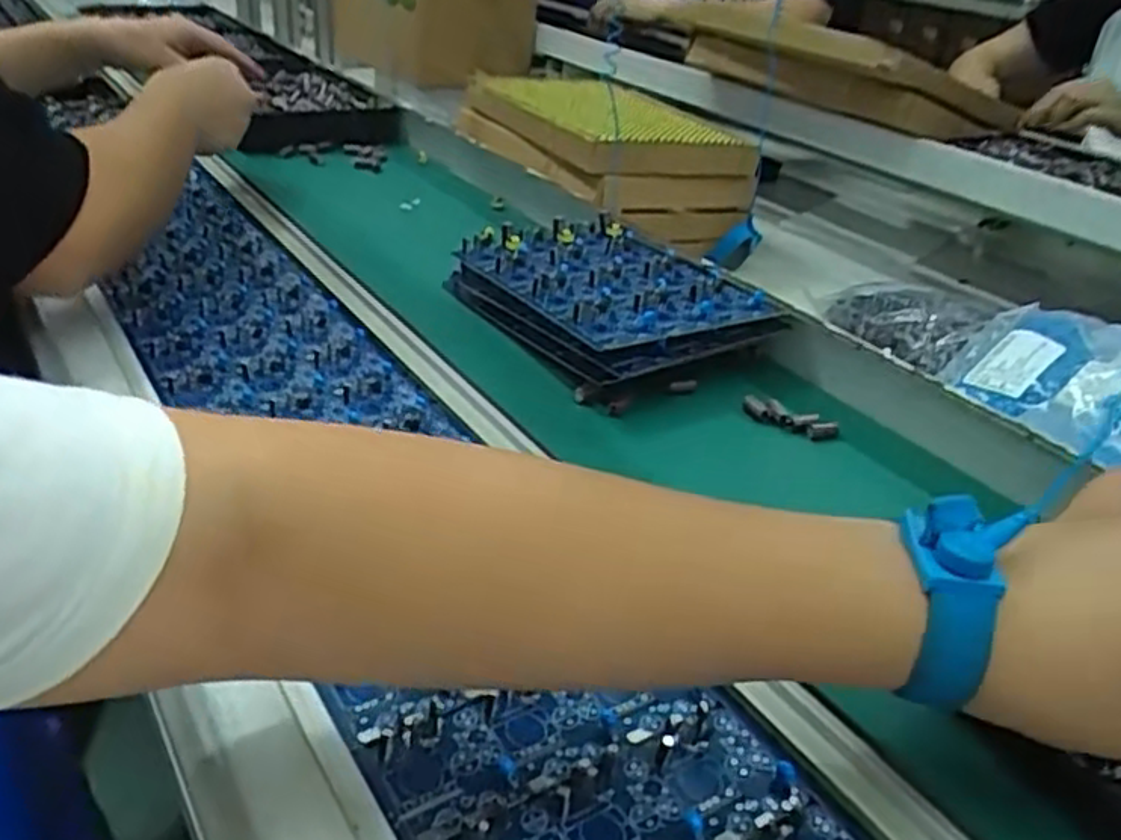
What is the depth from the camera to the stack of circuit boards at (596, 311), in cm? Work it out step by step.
Edge pixels: (448, 281), (787, 317)
Real span across the view ≈ 23.2 cm
Apparent span = √((787 − 448)² + (317 − 281)²) = 341 px
Focal length ≈ 930 px
Distance from the camera = focal length × real span / apparent span = 930 × 23.2 / 341 = 63.3 cm
